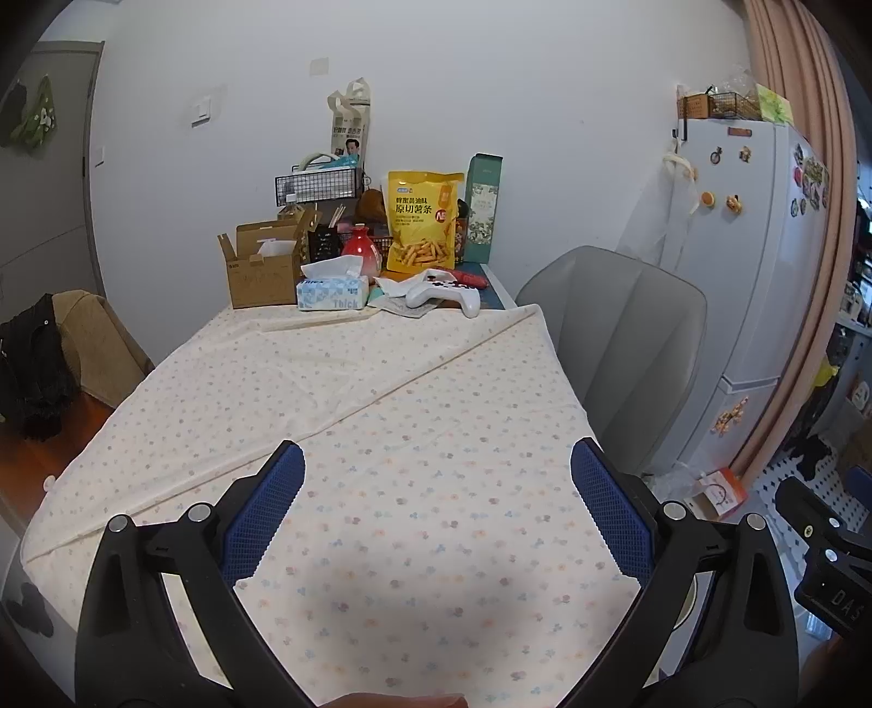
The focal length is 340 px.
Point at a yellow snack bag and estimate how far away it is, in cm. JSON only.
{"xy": [422, 200], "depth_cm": 82.8}
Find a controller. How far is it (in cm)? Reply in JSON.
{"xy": [446, 291], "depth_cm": 67.7}
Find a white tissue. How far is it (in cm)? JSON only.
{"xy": [343, 266], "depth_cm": 65.0}
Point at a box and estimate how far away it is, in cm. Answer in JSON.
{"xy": [259, 279], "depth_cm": 64.1}
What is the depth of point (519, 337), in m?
0.604
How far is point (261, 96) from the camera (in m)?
0.785
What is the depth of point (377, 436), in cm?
37.1
